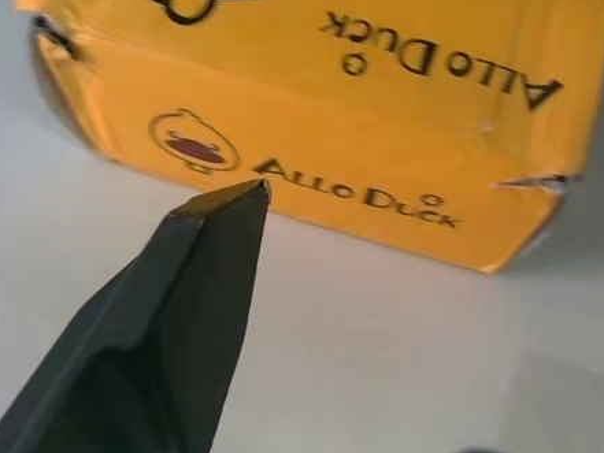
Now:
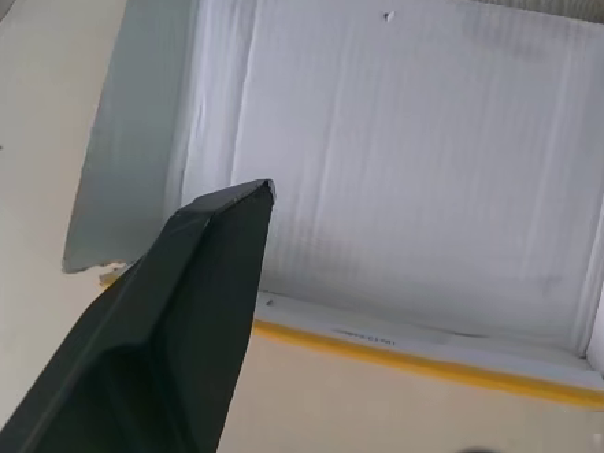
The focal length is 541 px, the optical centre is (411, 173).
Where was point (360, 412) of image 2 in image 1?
out of view
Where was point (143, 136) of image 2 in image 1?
out of view
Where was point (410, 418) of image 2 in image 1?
out of view
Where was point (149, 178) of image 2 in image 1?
out of view
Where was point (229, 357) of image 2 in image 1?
on the gripper
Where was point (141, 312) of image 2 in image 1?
on the gripper
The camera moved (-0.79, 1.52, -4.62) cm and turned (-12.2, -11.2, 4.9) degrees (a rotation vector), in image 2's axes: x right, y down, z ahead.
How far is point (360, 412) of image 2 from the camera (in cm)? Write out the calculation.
Same point in image 1: out of view, so can't triangulate
Depth ≈ 21.5 cm
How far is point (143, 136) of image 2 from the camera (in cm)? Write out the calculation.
Same point in image 1: out of view, so can't triangulate
Depth ≈ 20.2 cm
